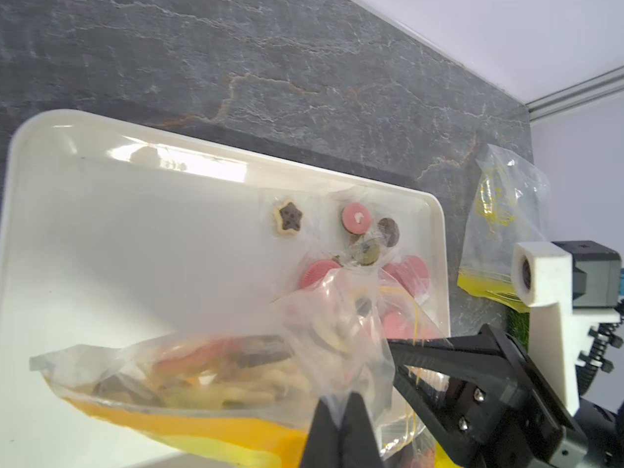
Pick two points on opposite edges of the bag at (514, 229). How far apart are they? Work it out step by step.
Real span ≈ 12.1 cm
Edges: (466, 221), (545, 235)
Apparent span = sqrt((545 - 466)^2 + (235 - 221)^2) = 80 px
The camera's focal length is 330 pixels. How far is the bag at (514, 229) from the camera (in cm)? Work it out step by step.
Distance from the camera = focal length * real span / apparent span = 330 * 12.1 / 80 = 49.9 cm
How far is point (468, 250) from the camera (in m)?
0.465
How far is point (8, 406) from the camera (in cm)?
18.1
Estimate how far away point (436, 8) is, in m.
0.433
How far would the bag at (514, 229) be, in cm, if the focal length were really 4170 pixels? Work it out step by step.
Distance from the camera = focal length * real span / apparent span = 4170 * 12.1 / 80 = 630.7 cm
